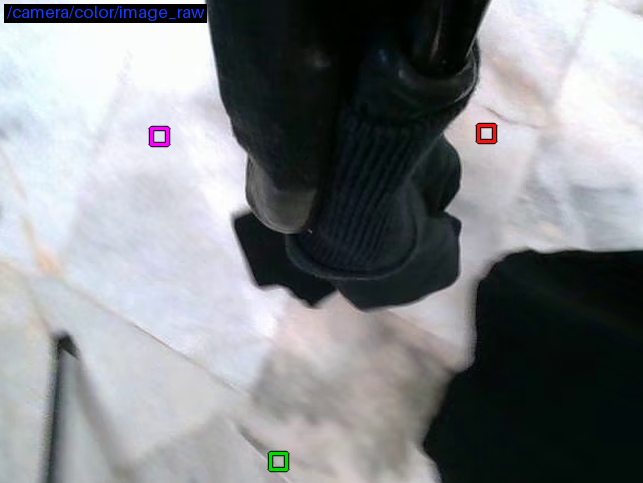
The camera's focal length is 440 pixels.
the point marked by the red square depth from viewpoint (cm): 66.4
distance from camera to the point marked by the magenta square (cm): 60.4
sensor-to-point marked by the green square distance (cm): 69.8
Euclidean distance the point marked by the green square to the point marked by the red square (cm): 59.7
